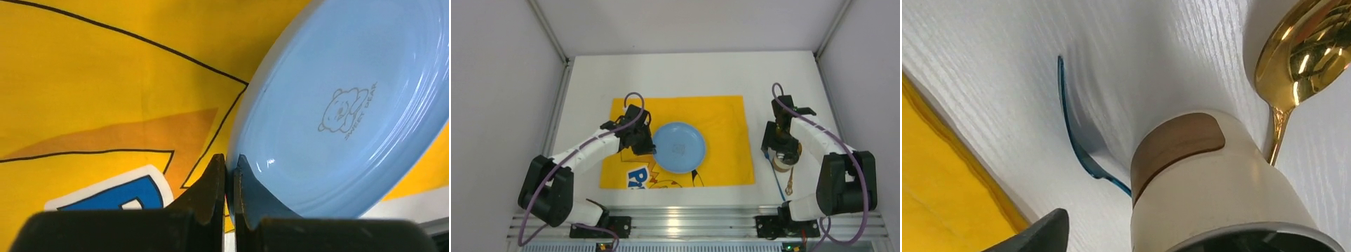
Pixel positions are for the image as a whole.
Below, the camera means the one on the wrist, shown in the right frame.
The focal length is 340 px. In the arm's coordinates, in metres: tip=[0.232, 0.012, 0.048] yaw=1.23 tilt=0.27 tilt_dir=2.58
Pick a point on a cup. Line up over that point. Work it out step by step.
Cup: pixel (1211, 183)
Where the gripper would land: (1134, 214)
Offset right in the image ≈ 0.024 m
Offset up in the image ≈ 0.033 m
Image right, in the arm's axes = (cos(yaw), sin(yaw)) = (cos(1.23), sin(1.23)) = (0.334, 0.942)
Image up, in the arm's axes = (-sin(yaw), cos(yaw)) = (-0.942, 0.334)
Move = offset right × image right + offset up × image up = 0.024 × (0.334, 0.942) + 0.033 × (-0.942, 0.334) = (-0.023, 0.034) m
Goal = tip + move = (0.232, 0.012) + (-0.023, 0.034) = (0.209, 0.046) m
Distance to move = √((-0.023)² + 0.034²) = 0.041 m
Already lined up (within 0.02 m)? 0.041 ≥ 0.02, so no
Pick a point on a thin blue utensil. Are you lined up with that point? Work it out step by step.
Thin blue utensil: pixel (1085, 160)
Where the gripper would land: (1134, 214)
Offset right in the image ≈ -0.024 m
Offset up in the image ≈ 0.007 m
Image right, in the arm's axes = (cos(yaw), sin(yaw)) = (cos(1.23), sin(1.23)) = (0.334, 0.942)
Image up, in the arm's axes = (-sin(yaw), cos(yaw)) = (-0.942, 0.334)
Move = offset right × image right + offset up × image up = -0.024 × (0.334, 0.942) + 0.007 × (-0.942, 0.334) = (-0.015, -0.020) m
Goal = tip + move = (0.232, 0.012) + (-0.015, -0.020) = (0.217, -0.008) m
Distance to move = √((-0.015)² + (-0.020)²) = 0.025 m
Lined up (within 0.02 m)? 0.025 ≥ 0.02, so no
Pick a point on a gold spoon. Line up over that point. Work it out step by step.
Gold spoon: pixel (1318, 32)
Where the gripper would land: (1134, 214)
Offset right in the image ≈ 0.067 m
Offset up in the image ≈ 0.075 m
Image right, in the arm's axes = (cos(yaw), sin(yaw)) = (cos(1.23), sin(1.23)) = (0.334, 0.942)
Image up, in the arm's axes = (-sin(yaw), cos(yaw)) = (-0.942, 0.334)
Move = offset right × image right + offset up × image up = 0.067 × (0.334, 0.942) + 0.075 × (-0.942, 0.334) = (-0.048, 0.088) m
Goal = tip + move = (0.232, 0.012) + (-0.048, 0.088) = (0.184, 0.100) m
Distance to move = √((-0.048)² + 0.088²) = 0.100 m
Already lined up (within 0.02 m)? 0.100 ≥ 0.02, so no
